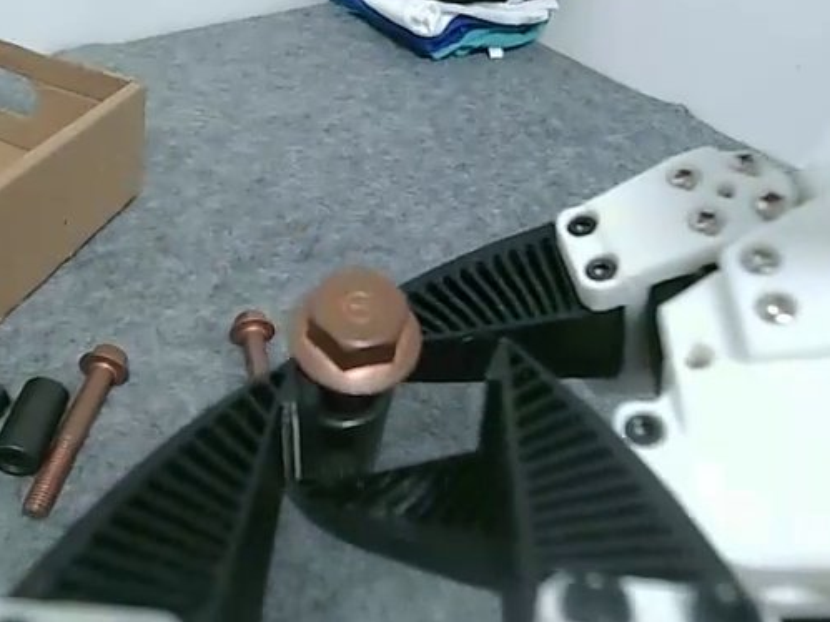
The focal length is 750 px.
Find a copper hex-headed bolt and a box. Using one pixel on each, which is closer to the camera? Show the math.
Copper hex-headed bolt: at (356, 330), depth ≈ 12.0 cm
Box: at (54, 172), depth ≈ 33.7 cm
Compare the depths: 12.0 < 33.7
Answer: copper hex-headed bolt
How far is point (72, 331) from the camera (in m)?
0.342
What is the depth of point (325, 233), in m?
0.433
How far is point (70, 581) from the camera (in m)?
0.082
